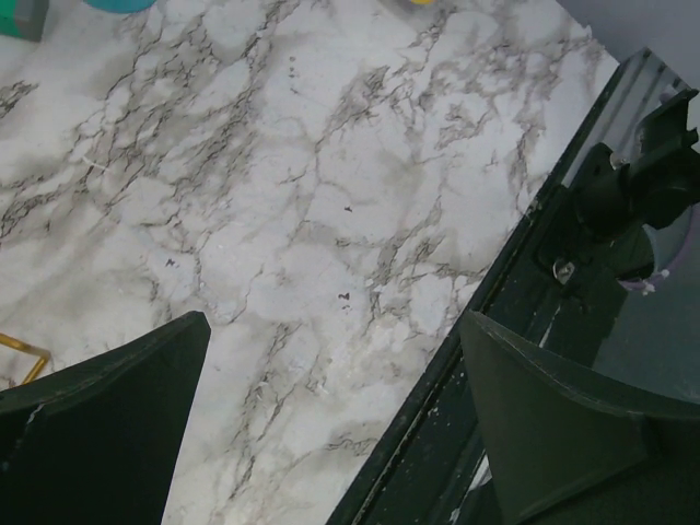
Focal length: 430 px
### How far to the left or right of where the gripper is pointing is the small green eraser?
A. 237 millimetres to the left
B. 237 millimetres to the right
A

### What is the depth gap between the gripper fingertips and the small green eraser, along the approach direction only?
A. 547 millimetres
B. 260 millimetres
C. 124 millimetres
B

